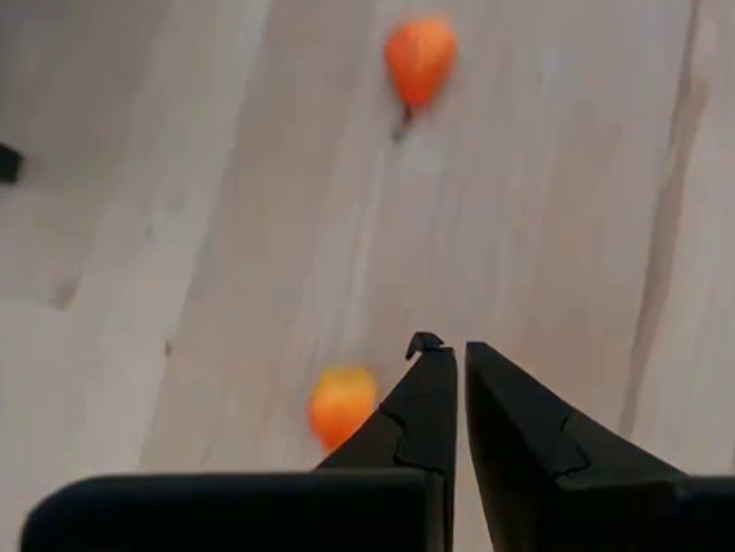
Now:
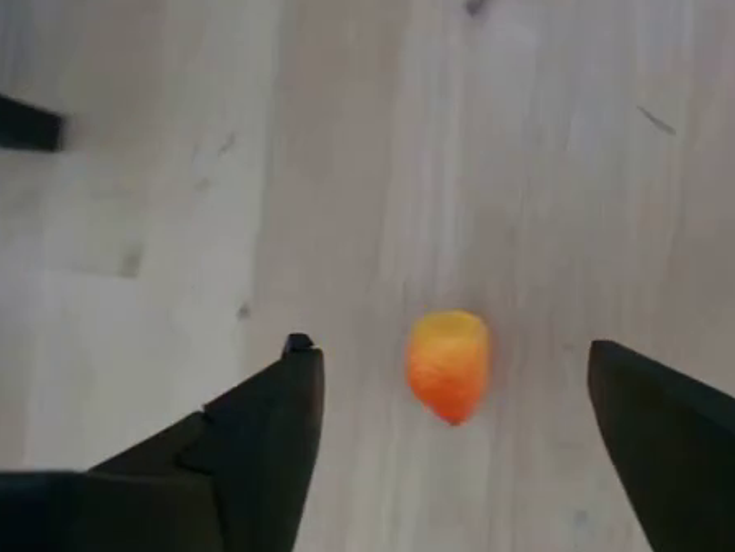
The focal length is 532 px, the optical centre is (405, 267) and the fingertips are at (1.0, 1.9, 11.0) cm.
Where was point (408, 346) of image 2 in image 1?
[310, 391]
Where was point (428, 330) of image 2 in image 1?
[330, 379]
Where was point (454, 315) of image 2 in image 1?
[352, 370]
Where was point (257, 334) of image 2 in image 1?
[175, 372]
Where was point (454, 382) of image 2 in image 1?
[348, 421]
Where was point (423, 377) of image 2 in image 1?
[322, 415]
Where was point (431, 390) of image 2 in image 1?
[327, 426]
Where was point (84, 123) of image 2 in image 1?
[40, 164]
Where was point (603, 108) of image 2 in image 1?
[482, 224]
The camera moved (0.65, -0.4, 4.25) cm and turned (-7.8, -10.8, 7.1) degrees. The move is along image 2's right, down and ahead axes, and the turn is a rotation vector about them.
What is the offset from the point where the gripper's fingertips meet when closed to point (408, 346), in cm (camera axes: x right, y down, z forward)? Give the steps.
Match in image 1: (310, 391)
Lens distortion: small
Corrected for the turn = (310, 391) rotated by (7.8, 10.8, -7.1) degrees = (423, 320)
Shift in y = 320 − 346 = -26 px
Pixels from centre = 320 − 267 = 53 px
Depth = (focal length × move down − pixels from centre × move ahead) ÷ shift = (532 × (-0.4) − 53 × 4.25) ÷ (-26) = (-212.8 − 225.25) ÷ (-26) = -438.05 ÷ (-26) = 16.8 cm
Right of the camera = (x − centre x) × depth ÷ focal length = (408 − 405) × 16.8 ÷ 532 = 0.1 cm
Down from the camera = (y − centre y) × depth ÷ focal length = (346 − 267) × 16.8 ÷ 532 = 2.5 cm
Offset = (right, down, depth) − fingertips = (0.1, 2.5, 16.8) − (1.0, 1.9, 11.0) = (-0.9, 0.6, 5.8) cm
Between the fingers? no
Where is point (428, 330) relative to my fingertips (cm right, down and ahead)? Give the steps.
Match in image 1: (330, 379)
Lens distortion: small
Corrected for the turn = (330, 379) rotated by (7.8, 10.8, -7.1) degrees = (441, 307)
Shift in y = 307 − 330 = -23 px
Pixels from centre = 307 − 267 = 40 px
Depth = (focal length × move down − pixels from centre × move ahead) ÷ shift = (532 × (-0.4) − 40 × 4.25) ÷ (-23) = (-212.8 − 170) ÷ (-23) = -382.8 ÷ (-23) = 16.6 cm
Right of the camera = (x − centre x) × depth ÷ focal length = (428 − 405) × 16.6 ÷ 532 = 0.7 cm
Down from the camera = (y − centre y) × depth ÷ focal length = (330 − 267) × 16.6 ÷ 532 = 2.0 cm
Offset = (right, down, depth) − fingertips = (0.7, 2.0, 16.6) − (1.0, 1.9, 11.0) = (-0.3, 0.1, 5.6) cm
Between the fingers? no
